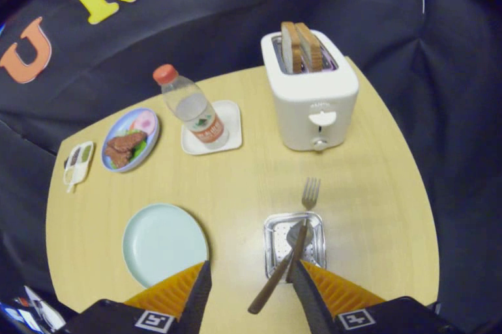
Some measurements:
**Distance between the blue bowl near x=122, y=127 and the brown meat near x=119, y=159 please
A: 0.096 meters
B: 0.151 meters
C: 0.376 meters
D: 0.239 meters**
B

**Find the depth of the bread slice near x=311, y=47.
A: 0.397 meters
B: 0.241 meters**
B

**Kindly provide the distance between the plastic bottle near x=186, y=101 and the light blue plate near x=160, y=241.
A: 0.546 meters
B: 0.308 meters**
B

